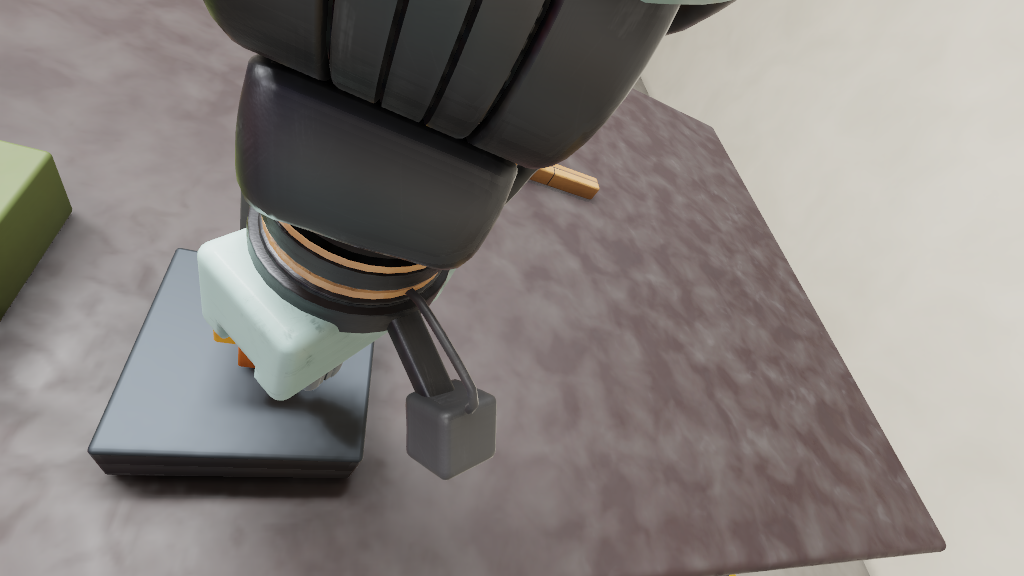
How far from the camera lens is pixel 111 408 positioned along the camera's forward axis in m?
0.226

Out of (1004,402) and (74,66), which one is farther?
(1004,402)

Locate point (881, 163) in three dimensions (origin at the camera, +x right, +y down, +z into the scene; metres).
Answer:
(1.666, -0.561, 2.007)

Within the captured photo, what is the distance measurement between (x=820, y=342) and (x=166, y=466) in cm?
82.4

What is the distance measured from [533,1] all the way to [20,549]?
33.2 centimetres

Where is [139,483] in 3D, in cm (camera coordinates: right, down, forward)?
(-20.9, 10.9, 24.9)

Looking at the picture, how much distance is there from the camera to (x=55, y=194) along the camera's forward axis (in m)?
0.285

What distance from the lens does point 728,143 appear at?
281.1 centimetres

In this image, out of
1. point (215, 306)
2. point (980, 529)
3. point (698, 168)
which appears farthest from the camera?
point (980, 529)

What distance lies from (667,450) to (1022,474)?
1.880 m

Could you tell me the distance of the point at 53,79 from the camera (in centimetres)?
35.9

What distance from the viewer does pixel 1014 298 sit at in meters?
1.550

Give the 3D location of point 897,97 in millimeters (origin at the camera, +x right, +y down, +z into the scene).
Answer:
(1733, -856, 2001)

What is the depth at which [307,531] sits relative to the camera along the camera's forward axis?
0.893ft

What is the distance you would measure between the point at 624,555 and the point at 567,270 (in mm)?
288

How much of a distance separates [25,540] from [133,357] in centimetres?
9.5

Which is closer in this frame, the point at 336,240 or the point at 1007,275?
the point at 336,240

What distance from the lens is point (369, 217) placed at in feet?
0.363

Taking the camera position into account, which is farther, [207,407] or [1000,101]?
[1000,101]

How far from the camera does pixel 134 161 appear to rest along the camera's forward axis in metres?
0.352

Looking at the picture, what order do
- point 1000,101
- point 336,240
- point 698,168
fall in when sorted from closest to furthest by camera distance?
1. point 336,240
2. point 698,168
3. point 1000,101

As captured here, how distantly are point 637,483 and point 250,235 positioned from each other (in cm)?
38.0

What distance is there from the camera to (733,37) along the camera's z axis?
115.96 inches
